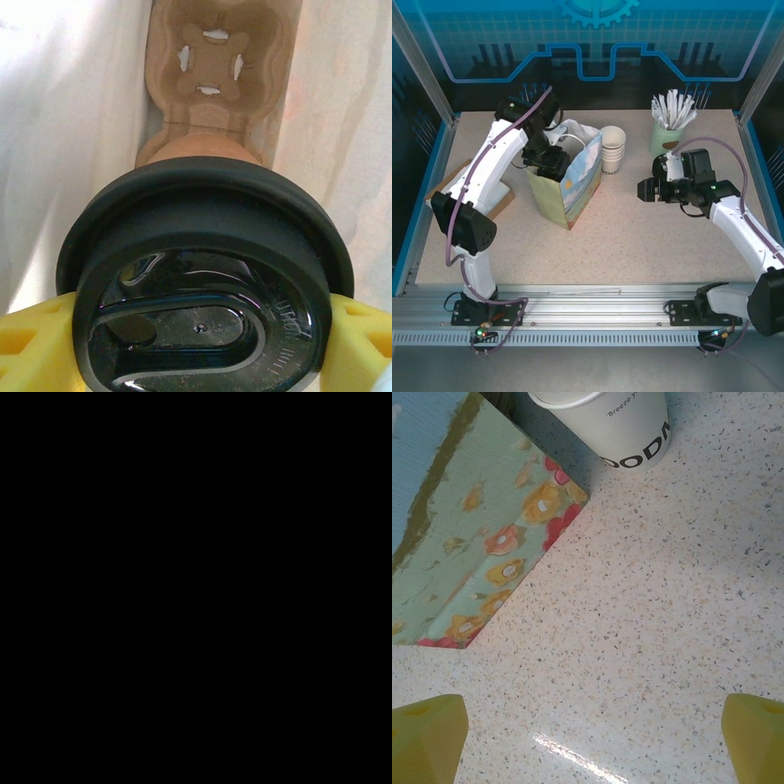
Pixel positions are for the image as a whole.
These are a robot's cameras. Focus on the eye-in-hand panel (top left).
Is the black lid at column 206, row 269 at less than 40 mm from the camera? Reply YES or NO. NO
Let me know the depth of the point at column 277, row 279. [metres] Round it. 0.07 m
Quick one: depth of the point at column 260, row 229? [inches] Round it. 3 in
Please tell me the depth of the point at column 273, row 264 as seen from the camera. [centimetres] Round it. 7 cm
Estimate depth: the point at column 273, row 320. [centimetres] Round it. 8 cm
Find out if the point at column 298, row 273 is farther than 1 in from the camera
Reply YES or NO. YES
